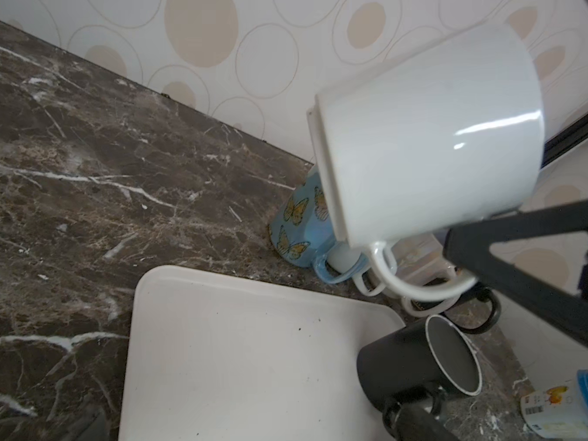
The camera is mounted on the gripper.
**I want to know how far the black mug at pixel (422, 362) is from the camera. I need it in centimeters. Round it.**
29 centimeters

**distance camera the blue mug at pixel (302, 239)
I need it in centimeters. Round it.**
36 centimeters

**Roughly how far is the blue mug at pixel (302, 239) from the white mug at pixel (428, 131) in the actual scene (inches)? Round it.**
10 inches

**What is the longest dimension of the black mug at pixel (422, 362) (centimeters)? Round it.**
12 centimeters

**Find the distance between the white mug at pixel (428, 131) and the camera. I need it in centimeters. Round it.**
11 centimeters

